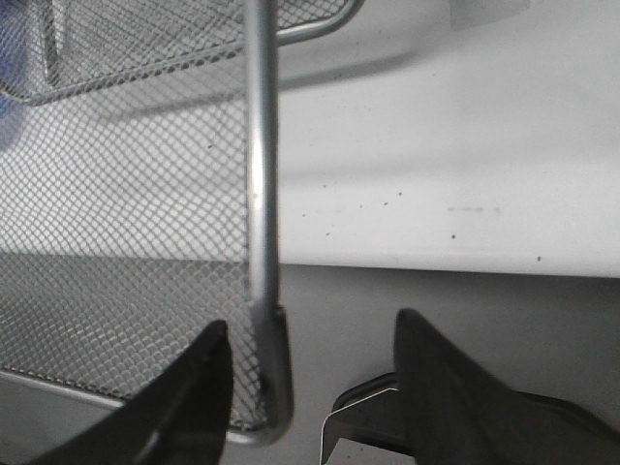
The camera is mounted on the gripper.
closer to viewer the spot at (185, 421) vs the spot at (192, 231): the spot at (185, 421)
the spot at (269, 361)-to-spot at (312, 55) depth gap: 7.6 centimeters
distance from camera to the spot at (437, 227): 18.8 centimeters
